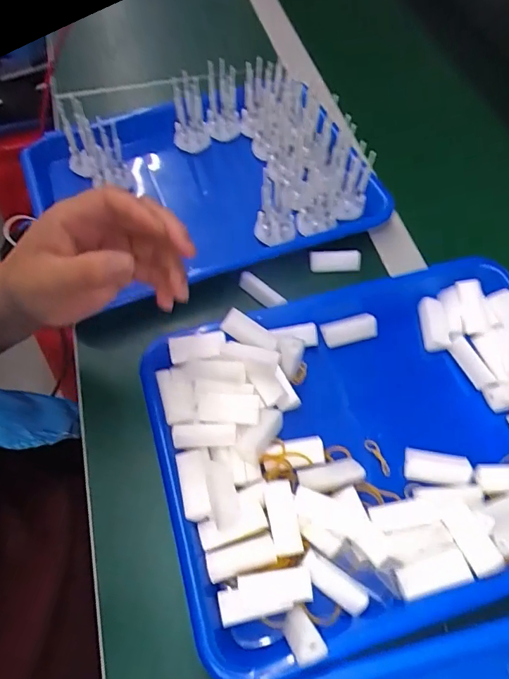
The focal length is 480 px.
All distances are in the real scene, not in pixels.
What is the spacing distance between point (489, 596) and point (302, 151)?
41.5 cm

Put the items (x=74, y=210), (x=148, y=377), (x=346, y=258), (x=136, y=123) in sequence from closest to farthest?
1. (x=74, y=210)
2. (x=148, y=377)
3. (x=346, y=258)
4. (x=136, y=123)

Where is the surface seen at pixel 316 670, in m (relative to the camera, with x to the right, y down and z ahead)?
(0.037, 0.194, 0.278)

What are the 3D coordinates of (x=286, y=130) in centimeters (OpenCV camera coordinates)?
(3.3, -22.0, 50.2)

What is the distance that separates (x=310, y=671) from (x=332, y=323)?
247 millimetres

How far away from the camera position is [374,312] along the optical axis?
415 mm

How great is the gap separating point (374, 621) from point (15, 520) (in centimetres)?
25.5

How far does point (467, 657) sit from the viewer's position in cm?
28.5

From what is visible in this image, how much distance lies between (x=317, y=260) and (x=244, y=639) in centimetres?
31.0

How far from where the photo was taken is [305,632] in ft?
0.884

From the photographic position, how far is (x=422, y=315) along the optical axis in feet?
1.371

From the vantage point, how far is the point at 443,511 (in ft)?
1.066

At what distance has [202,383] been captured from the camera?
363 millimetres

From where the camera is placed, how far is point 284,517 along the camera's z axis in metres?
0.319

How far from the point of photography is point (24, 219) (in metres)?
0.840

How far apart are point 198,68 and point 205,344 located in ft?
1.066

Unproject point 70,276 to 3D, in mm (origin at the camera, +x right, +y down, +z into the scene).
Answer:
(-106, -36, 274)

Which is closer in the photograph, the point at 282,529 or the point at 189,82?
the point at 282,529

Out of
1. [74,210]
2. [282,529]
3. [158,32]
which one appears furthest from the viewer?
[158,32]

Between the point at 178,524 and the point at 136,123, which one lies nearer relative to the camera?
the point at 178,524

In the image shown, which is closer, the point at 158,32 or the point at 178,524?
the point at 178,524

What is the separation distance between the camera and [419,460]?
353mm

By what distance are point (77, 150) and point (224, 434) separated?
13.25 inches
